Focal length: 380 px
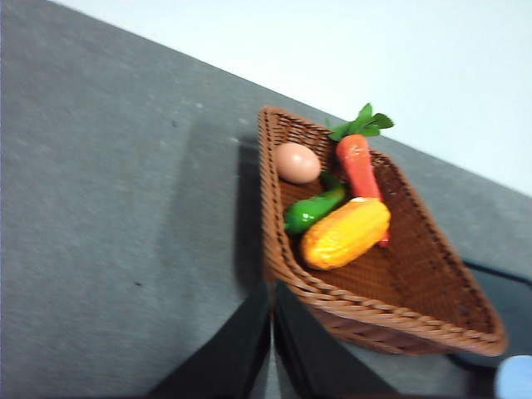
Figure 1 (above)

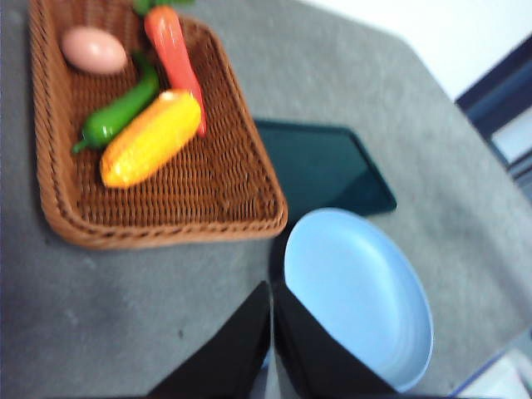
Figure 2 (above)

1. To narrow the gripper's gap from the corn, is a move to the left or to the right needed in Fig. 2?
left
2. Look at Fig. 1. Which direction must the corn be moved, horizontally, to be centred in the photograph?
left
